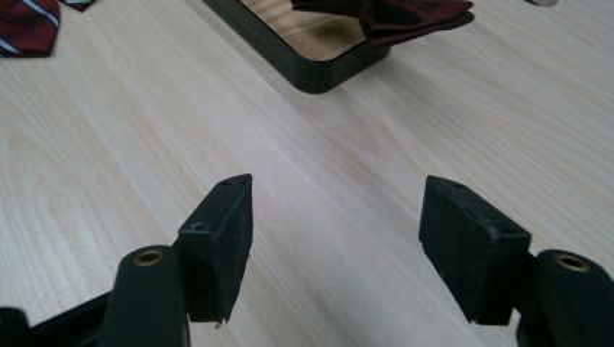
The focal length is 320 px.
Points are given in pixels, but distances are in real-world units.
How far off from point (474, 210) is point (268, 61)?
0.196m

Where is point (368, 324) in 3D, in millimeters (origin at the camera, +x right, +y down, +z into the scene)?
(30, 74, 154)

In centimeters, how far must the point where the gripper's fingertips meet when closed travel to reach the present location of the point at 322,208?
7.1

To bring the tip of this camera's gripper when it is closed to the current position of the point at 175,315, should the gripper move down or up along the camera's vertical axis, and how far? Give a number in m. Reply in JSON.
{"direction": "down", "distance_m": 0.017}

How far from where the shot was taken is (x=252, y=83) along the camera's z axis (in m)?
0.224

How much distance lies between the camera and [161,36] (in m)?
0.238

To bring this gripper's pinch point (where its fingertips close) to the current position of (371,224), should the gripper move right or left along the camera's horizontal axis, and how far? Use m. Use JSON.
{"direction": "right", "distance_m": 0.028}

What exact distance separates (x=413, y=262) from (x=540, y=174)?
11.6cm

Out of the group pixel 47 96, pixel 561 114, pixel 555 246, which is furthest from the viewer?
pixel 561 114

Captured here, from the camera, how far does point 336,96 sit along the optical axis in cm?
22.6

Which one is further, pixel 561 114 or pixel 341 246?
pixel 561 114

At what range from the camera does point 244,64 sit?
0.762 ft

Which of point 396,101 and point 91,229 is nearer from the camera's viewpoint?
point 91,229

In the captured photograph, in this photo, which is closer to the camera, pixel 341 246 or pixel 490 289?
pixel 490 289

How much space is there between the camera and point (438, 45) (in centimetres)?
26.6

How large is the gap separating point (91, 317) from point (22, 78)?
226mm

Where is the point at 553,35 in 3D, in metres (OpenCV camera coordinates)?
(0.229, -0.128, 0.289)

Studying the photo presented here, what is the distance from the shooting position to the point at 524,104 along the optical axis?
24.1 centimetres

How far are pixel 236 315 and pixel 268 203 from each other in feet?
0.199

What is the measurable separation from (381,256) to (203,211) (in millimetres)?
121

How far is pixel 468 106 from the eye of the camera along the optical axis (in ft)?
0.770

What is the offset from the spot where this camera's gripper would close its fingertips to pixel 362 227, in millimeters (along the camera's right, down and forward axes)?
(23, 24, 66)

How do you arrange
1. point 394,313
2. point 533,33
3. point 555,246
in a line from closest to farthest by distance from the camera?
point 394,313, point 555,246, point 533,33

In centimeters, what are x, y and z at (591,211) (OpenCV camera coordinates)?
(17.9, 2.4, 19.6)

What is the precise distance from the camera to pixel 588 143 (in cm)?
22.4

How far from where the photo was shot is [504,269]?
0.068 meters

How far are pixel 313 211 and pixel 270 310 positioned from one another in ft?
0.187
